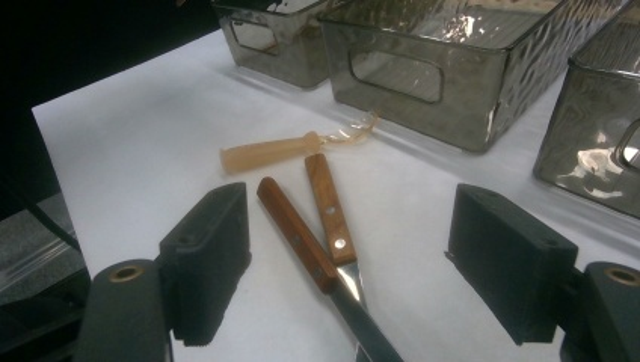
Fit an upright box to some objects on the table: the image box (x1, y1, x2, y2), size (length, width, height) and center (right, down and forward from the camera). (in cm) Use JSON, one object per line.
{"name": "wooden handle knife", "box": [257, 178, 338, 294], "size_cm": [9.4, 1.4, 1.8], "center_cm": [-1.5, 3.1, 19.9]}

